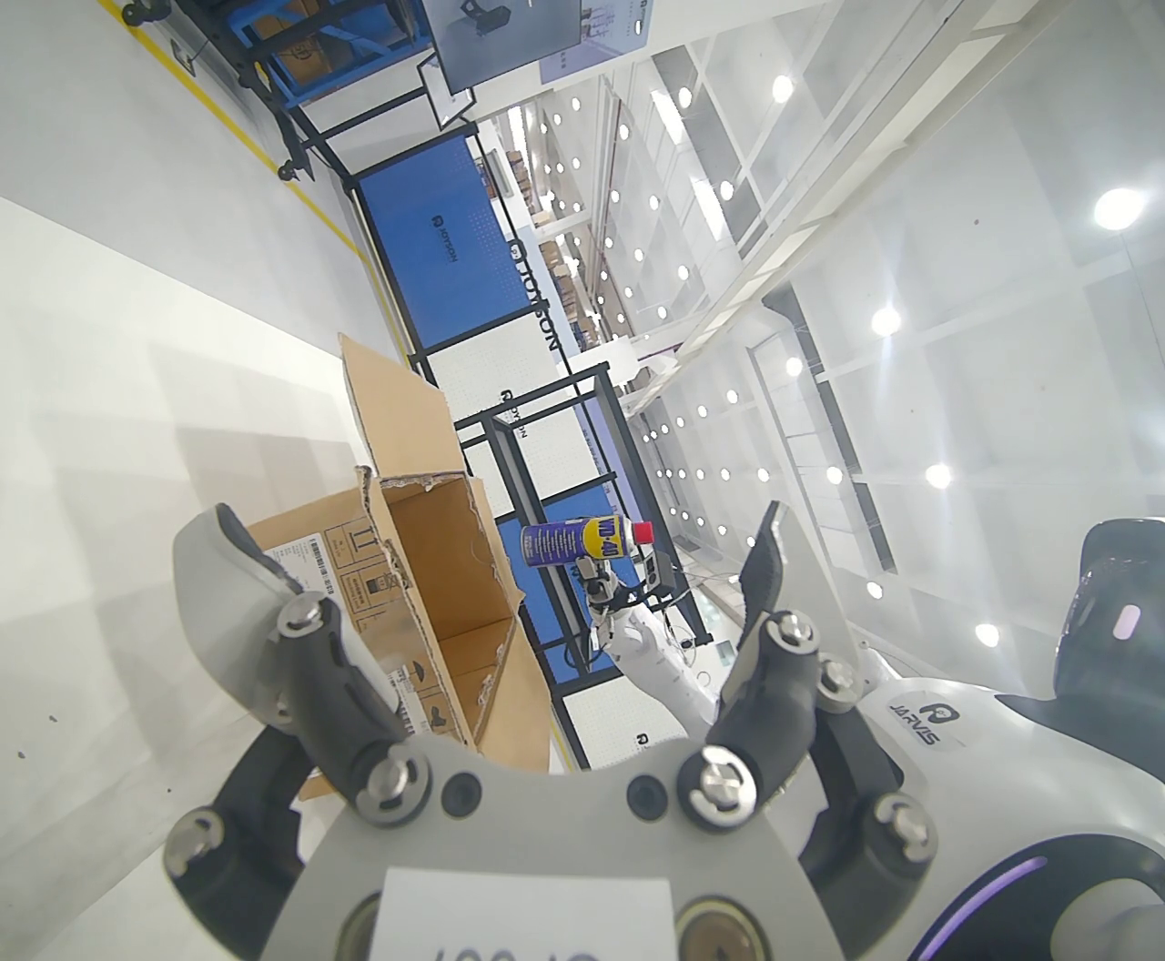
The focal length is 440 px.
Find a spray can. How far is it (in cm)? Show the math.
Position in the image: (601, 539)
Opposite edges: (520, 548), (652, 531)
Size in pixels = sqrt((652 - 520)^2 + (548 - 531)^2) = 133 px
True size: about 19.7 cm
Depth = focal length * true size / size in pixels = 440 * 19.7 / 133 = 65.2 cm
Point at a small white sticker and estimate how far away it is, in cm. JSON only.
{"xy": [434, 915], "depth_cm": 4.7}
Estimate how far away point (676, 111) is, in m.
4.24
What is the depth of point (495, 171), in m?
3.63
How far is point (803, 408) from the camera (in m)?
5.19
